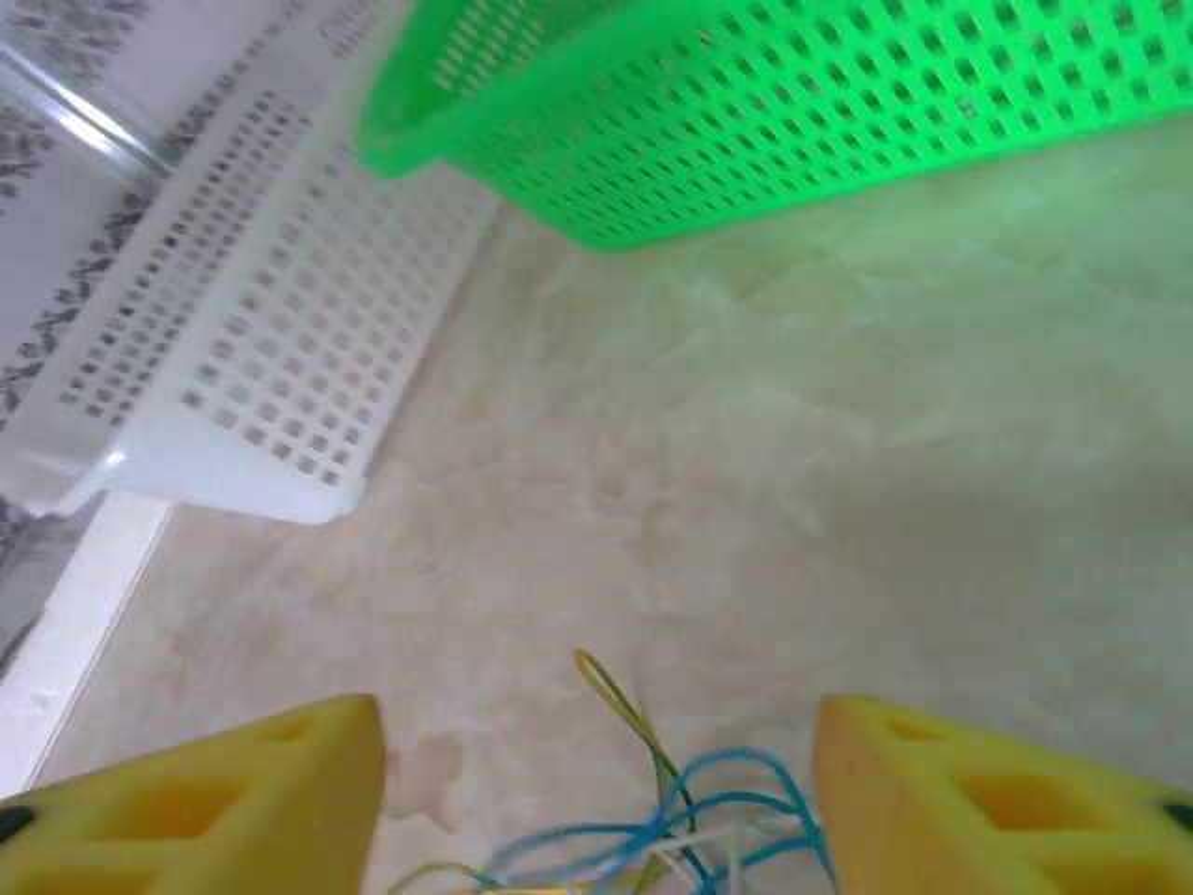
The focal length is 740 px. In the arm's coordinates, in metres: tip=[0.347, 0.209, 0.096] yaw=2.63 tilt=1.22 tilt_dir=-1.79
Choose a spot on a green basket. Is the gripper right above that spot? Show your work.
Green basket: pixel (636, 122)
Spot straight below the gripper: (862, 835)
Gap right in the picture: about 0.004 m
Gap up in the picture: about 0.170 m
Picture right, in the arm's axes = (cos(yaw), sin(yaw)) = (cos(2.63), sin(2.63)) = (-0.872, 0.490)
Picture up, in the arm's axes = (-sin(yaw), cos(yaw)) = (-0.490, -0.872)
Move = gap right * picture right + gap up * picture up = 0.004 * (-0.872, 0.490) + 0.170 * (-0.490, -0.872) = (-0.087, -0.146) m
Target = tip + move = (0.347, 0.209) + (-0.087, -0.146) = (0.260, 0.063) m
Length of the move = sqrt((-0.087)^2 + (-0.146)^2) = 0.170 m
Lined up (within 0.02 m)? 0.170 >= 0.02, so no
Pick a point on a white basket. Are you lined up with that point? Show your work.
White basket: pixel (237, 362)
Spot straight below the gripper: (862, 835)
Gap right in the picture: about -0.162 m
Gap up in the picture: about 0.165 m
Picture right, in the arm's axes = (cos(yaw), sin(yaw)) = (cos(2.63), sin(2.63)) = (-0.872, 0.490)
Picture up, in the arm's axes = (-sin(yaw), cos(yaw)) = (-0.490, -0.872)
Move = gap right * picture right + gap up * picture up = -0.162 * (-0.872, 0.490) + 0.165 * (-0.490, -0.872) = (0.060, -0.223) m
Target = tip + move = (0.347, 0.209) + (0.060, -0.223) = (0.407, -0.014) m
Length of the move = sqrt(0.060^2 + (-0.223)^2) = 0.231 m
Lined up (within 0.02 m)? 0.231 >= 0.02, so no
